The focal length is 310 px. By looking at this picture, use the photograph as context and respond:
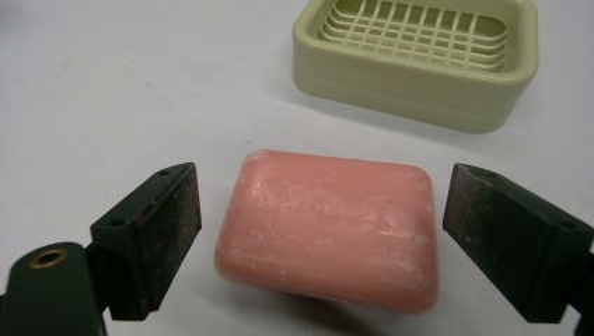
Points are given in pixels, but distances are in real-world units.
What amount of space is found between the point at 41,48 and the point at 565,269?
1.043 ft

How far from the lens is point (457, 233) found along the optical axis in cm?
9.3

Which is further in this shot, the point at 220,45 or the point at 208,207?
the point at 220,45

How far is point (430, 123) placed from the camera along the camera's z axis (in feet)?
0.536

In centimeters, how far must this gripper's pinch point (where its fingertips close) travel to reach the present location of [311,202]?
0.7

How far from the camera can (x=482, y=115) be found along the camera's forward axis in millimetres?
149

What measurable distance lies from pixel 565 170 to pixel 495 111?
1.68 inches

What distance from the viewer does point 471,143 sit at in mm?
156

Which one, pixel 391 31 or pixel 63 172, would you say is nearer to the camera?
pixel 63 172

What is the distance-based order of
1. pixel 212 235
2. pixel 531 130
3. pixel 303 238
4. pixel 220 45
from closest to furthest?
pixel 303 238 → pixel 212 235 → pixel 531 130 → pixel 220 45

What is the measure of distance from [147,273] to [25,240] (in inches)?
4.72

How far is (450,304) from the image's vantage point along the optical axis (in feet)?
0.380

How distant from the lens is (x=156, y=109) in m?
0.184

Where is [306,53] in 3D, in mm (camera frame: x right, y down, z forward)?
(5, -60, 162)

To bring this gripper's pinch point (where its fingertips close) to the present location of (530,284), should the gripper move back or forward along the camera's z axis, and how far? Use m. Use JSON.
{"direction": "back", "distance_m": 0.045}

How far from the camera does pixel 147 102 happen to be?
0.188 metres

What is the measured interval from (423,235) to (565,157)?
0.107 metres

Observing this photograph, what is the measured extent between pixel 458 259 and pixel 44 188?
202 millimetres

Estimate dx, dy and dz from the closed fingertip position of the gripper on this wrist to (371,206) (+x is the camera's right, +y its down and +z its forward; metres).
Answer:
(0.018, 0.007, -0.005)

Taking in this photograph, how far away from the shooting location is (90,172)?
16.1 centimetres

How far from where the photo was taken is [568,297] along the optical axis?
6.5cm

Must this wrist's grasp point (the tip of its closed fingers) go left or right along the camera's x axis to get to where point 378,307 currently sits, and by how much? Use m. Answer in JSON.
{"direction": "right", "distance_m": 0.017}

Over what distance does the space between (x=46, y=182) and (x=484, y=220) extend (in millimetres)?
197

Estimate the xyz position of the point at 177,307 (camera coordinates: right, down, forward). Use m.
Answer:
(-0.048, 0.056, 0.121)

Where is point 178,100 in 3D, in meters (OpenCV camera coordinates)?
(-0.073, -0.042, 0.187)

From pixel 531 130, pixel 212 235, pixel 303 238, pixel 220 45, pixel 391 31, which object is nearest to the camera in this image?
pixel 303 238

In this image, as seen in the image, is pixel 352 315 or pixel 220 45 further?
pixel 220 45
